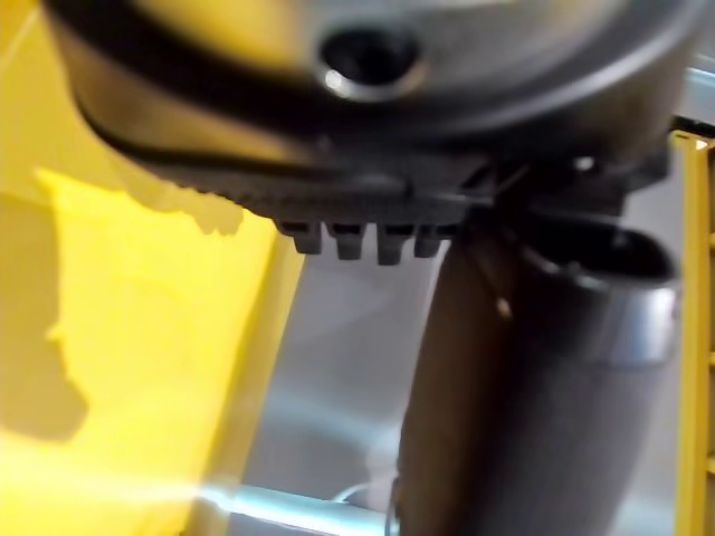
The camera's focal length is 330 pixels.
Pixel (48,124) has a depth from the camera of 8.9 cm.
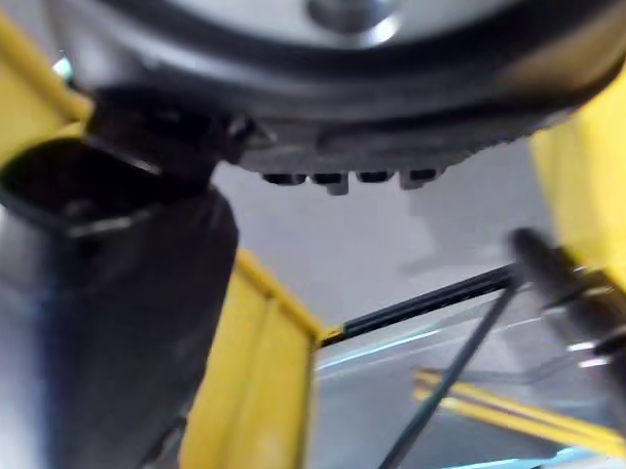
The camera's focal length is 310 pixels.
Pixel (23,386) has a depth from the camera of 4.6 cm.
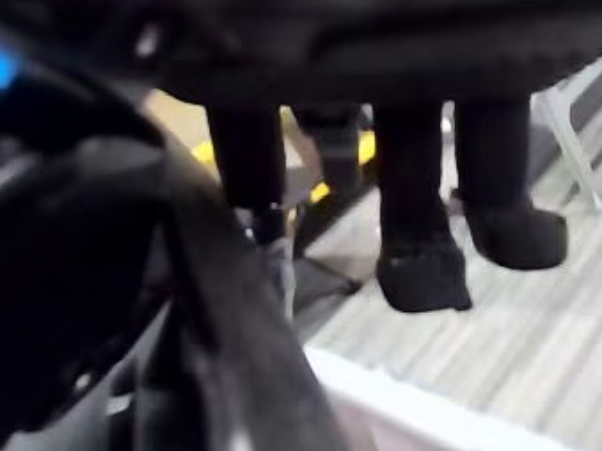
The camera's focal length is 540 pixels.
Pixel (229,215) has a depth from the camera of 8.4 cm.
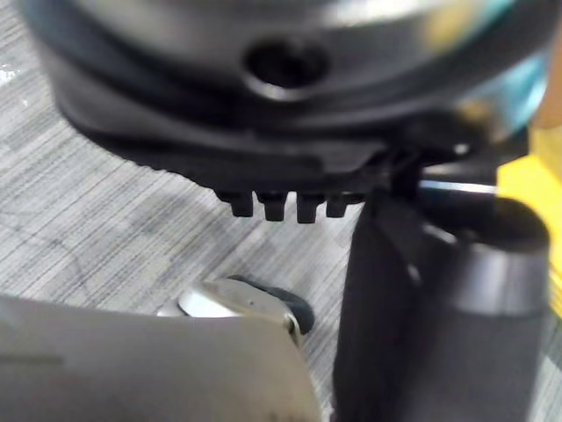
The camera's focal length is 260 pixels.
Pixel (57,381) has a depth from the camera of 8.3 cm.
